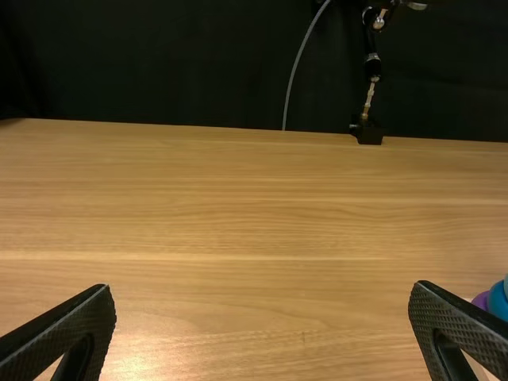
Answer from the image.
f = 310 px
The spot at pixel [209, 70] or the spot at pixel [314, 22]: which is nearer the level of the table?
The spot at pixel [209, 70].
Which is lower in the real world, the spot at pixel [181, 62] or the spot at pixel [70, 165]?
The spot at pixel [70, 165].
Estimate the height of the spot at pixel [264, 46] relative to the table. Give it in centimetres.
13.8 cm.
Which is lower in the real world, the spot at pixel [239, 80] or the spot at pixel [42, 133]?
The spot at pixel [42, 133].
